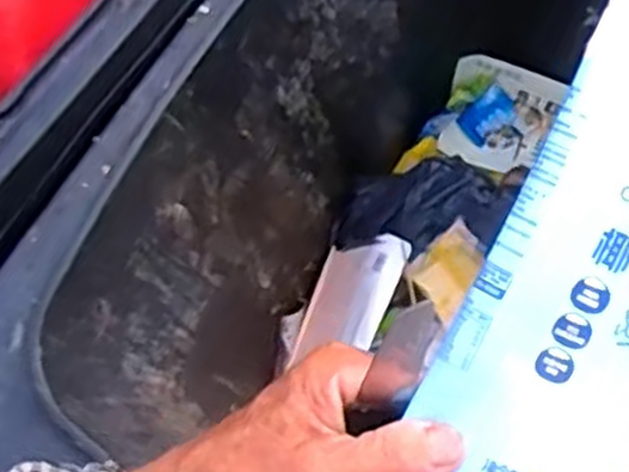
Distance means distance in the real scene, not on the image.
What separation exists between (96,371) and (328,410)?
10.43 inches

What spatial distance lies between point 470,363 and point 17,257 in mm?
312

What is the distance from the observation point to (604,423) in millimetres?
350

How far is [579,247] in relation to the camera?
344mm

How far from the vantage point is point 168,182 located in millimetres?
618

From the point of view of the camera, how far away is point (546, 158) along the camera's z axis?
0.342m

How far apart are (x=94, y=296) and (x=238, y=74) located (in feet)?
0.592

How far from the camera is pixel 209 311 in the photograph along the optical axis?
2.479ft

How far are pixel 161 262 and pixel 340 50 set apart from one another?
0.236 metres

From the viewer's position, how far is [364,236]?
941mm

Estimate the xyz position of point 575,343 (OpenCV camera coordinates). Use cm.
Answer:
(10.7, 4.4, 35.1)

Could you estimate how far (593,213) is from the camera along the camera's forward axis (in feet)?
1.118

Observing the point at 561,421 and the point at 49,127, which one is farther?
the point at 49,127

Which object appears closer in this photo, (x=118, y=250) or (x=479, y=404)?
(x=479, y=404)

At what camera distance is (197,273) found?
28.08 inches

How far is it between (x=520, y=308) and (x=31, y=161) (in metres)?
0.337

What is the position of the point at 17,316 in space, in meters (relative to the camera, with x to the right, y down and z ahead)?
(-0.168, 0.047, 0.541)

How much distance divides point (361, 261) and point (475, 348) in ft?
1.843

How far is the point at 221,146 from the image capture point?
66.4 centimetres

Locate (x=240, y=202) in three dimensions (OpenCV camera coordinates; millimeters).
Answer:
(-58, -27, 736)
